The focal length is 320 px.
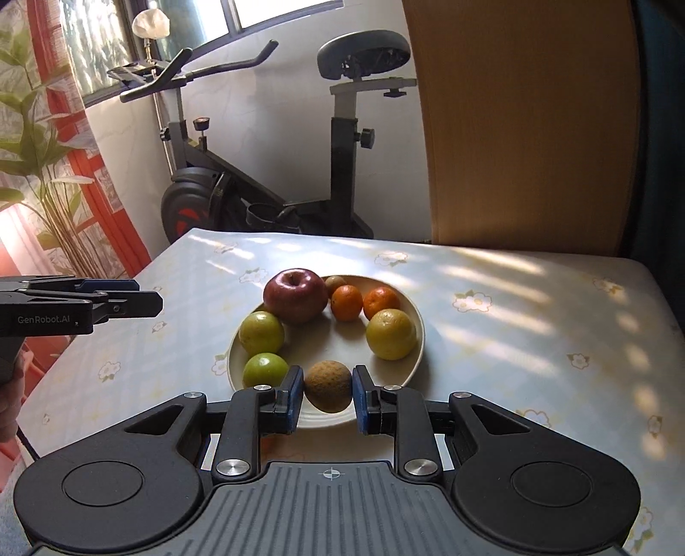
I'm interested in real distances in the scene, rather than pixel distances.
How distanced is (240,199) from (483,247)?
82.4 centimetres

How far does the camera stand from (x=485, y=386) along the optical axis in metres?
0.26

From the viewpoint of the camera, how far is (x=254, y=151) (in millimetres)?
1157

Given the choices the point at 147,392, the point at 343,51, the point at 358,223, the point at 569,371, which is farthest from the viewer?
the point at 358,223

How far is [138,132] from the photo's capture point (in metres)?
1.06

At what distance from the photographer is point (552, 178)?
1.081 feet

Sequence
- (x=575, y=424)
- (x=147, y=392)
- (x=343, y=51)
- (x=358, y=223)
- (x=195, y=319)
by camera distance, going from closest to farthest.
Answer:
(x=575, y=424) → (x=147, y=392) → (x=195, y=319) → (x=343, y=51) → (x=358, y=223)

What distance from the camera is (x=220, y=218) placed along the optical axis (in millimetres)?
1014

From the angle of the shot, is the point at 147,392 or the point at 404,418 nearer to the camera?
the point at 404,418

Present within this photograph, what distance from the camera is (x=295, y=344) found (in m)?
0.34

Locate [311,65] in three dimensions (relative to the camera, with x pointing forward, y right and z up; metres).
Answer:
(0.855, -0.056, 0.776)

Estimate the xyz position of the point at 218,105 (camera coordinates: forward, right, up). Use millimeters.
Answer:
(1058, -442, 776)

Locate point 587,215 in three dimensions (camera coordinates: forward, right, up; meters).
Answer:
(0.333, 0.369, 0.119)

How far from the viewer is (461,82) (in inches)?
11.84

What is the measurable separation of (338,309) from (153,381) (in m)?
0.24

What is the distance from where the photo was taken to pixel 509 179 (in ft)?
1.18

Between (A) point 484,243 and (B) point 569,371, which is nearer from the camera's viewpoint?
(B) point 569,371

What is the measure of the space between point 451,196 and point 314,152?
0.80 metres

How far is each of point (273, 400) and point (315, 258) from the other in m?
0.38

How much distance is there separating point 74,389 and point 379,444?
1.451ft

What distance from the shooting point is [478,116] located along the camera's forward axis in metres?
0.32

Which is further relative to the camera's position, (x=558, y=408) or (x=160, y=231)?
(x=160, y=231)

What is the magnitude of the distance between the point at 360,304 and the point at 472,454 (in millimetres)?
273
